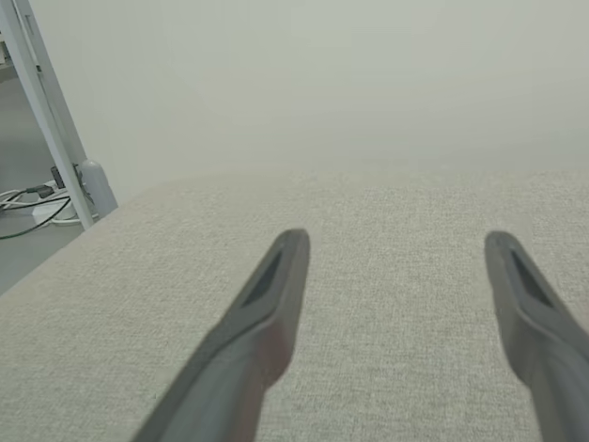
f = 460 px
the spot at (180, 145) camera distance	912 millimeters
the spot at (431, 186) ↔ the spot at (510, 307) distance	341 millimeters
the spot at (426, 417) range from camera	207 millimeters
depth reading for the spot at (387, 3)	657 millimeters
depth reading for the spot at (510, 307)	78 millimeters
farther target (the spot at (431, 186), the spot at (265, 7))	The spot at (265, 7)
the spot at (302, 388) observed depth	240 millimeters
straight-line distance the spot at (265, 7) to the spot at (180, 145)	307 millimeters
